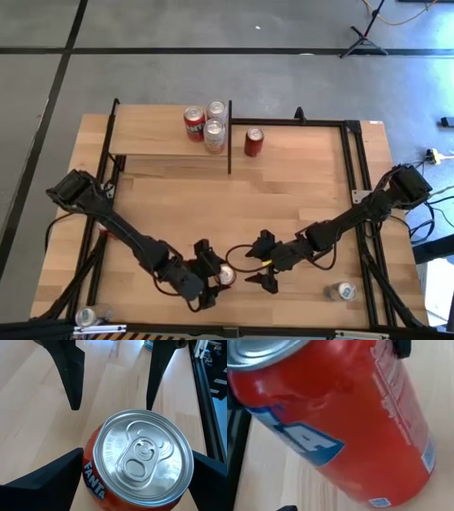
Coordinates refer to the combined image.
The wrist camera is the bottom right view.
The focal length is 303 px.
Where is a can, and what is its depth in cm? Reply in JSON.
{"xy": [331, 408], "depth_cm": 10.9}
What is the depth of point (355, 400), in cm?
11.1
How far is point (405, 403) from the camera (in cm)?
13.5
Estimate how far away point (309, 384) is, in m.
0.10
